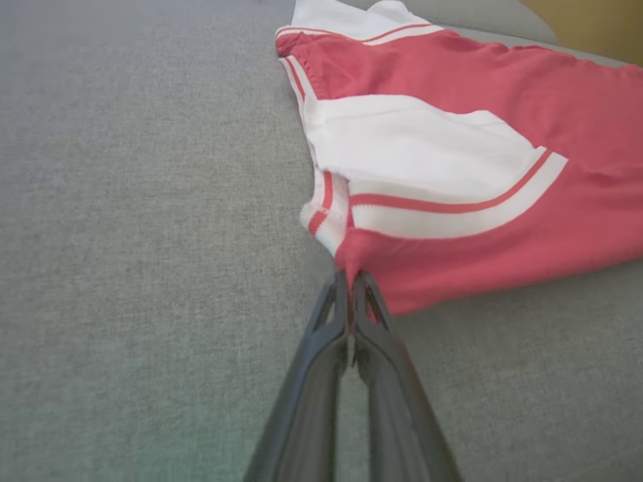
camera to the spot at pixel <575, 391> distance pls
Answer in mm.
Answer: About 128 millimetres.
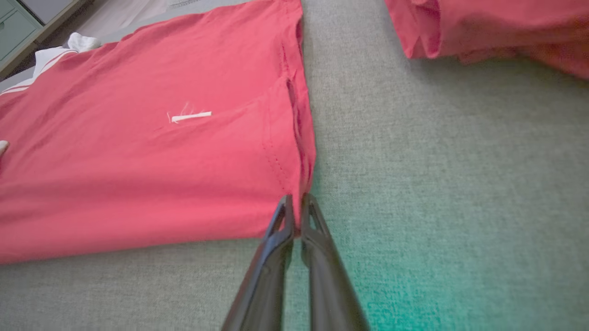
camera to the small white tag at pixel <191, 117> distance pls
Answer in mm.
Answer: About 157 millimetres.
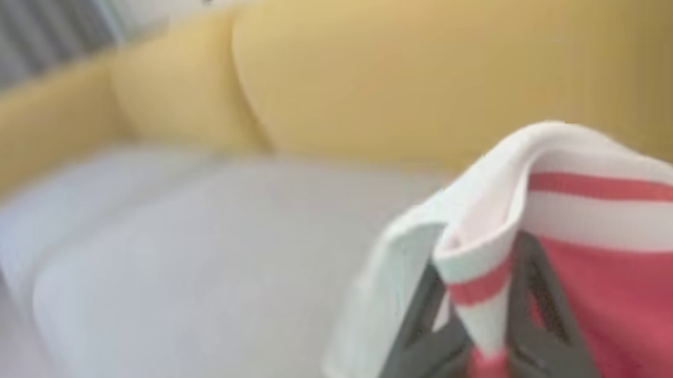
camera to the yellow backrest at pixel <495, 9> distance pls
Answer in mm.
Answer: About 742 millimetres.
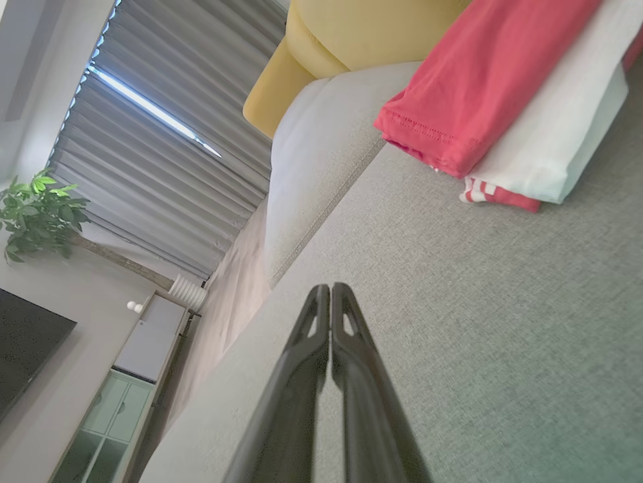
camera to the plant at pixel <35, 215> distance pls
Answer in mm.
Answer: About 2837 millimetres.
